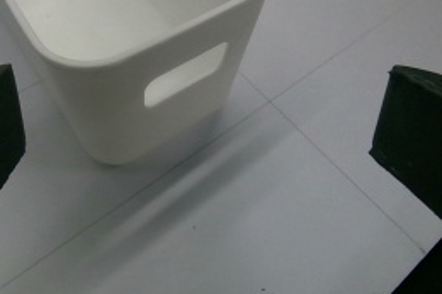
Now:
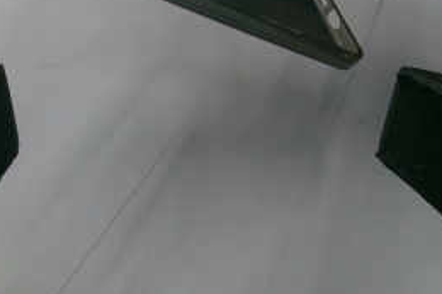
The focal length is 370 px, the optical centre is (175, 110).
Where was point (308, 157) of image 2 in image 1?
out of view
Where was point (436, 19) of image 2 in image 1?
out of view
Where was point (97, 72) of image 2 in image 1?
out of view
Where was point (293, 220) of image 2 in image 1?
out of view
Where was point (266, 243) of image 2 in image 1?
out of view
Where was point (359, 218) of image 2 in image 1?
out of view
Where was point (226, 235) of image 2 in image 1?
out of view
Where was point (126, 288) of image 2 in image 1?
out of view
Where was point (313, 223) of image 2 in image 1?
out of view
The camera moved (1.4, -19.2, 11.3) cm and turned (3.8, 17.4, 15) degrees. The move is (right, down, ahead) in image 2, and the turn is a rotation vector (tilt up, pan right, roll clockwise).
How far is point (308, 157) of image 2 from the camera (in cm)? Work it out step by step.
Match in image 1: out of view, so can't triangulate
Estimated depth: about 25.8 cm
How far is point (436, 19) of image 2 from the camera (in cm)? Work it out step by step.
Match in image 1: out of view, so can't triangulate
Estimated depth: about 38.2 cm
